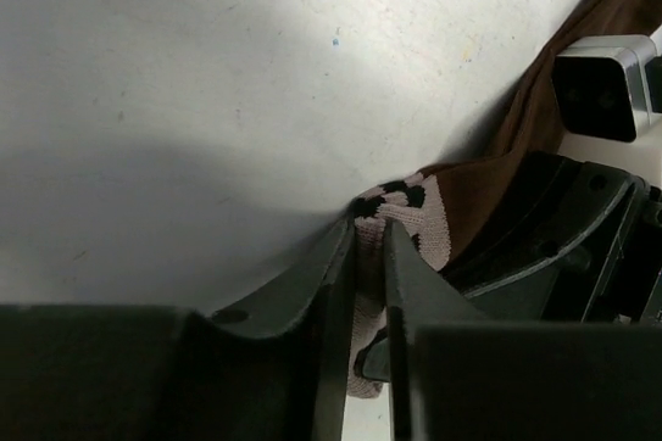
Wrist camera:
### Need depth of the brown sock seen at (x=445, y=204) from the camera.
7.0 inches

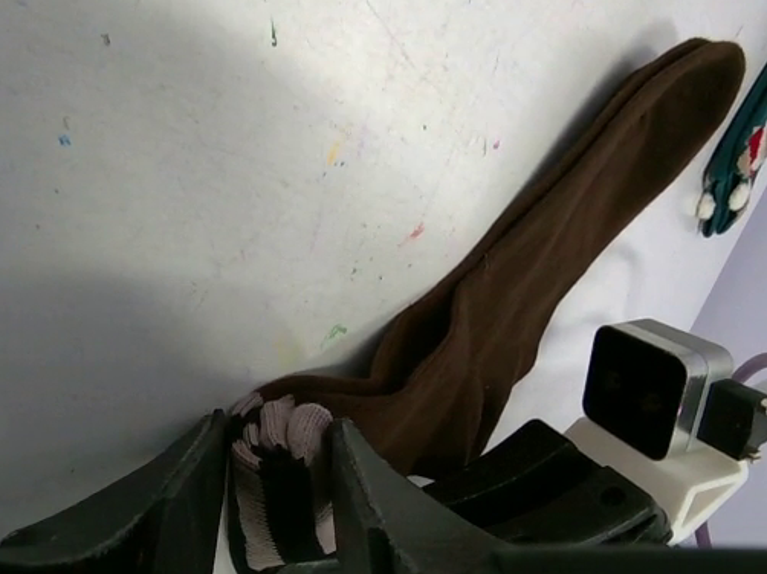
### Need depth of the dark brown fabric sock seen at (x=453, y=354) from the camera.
8.0 inches

